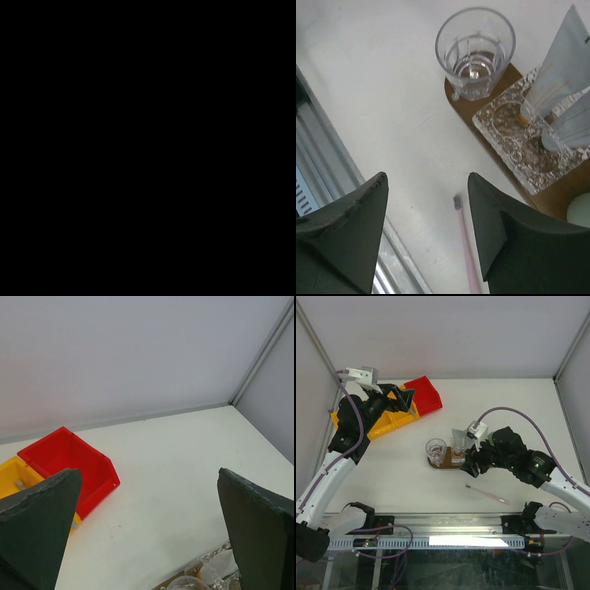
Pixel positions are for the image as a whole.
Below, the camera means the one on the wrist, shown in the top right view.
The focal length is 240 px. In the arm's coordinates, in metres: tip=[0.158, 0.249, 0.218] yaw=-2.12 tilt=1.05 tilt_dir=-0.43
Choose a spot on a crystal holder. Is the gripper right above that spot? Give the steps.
Crystal holder: at (516, 144)
Where the gripper would land: (456, 182)
Error right in the picture ≈ 0.070 m
Error up in the picture ≈ 0.036 m
Picture right, in the arm's axes = (cos(yaw), sin(yaw)) = (cos(-2.12), sin(-2.12)) = (-0.522, -0.853)
Picture up, in the arm's axes = (-sin(yaw), cos(yaw)) = (0.853, -0.522)
Move = error right × picture right + error up × picture up = 0.070 × (-0.522, -0.853) + 0.036 × (0.853, -0.522) = (-0.006, -0.079) m
New position = tip + move = (0.158, 0.249) + (-0.006, -0.079) = (0.152, 0.170) m
Length of the move = √((-0.006)² + (-0.079)²) = 0.079 m
Lined up (within 0.02 m)? 0.079 ≥ 0.02, so no
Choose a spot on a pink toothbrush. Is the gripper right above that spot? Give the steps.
Pink toothbrush: at (466, 251)
Where the gripper would land: (456, 182)
Error right in the picture ≈ 0.014 m
Error up in the picture ≈ -0.095 m
Picture right, in the arm's axes = (cos(yaw), sin(yaw)) = (cos(-2.12), sin(-2.12)) = (-0.522, -0.853)
Picture up, in the arm's axes = (-sin(yaw), cos(yaw)) = (0.853, -0.522)
Move = error right × picture right + error up × picture up = 0.014 × (-0.522, -0.853) + (-0.095) × (0.853, -0.522) = (-0.088, 0.038) m
New position = tip + move = (0.158, 0.249) + (-0.088, 0.038) = (0.070, 0.287) m
Length of the move = √((-0.088)² + 0.038²) = 0.096 m
Lined up (within 0.02 m)? 0.096 ≥ 0.02, so no
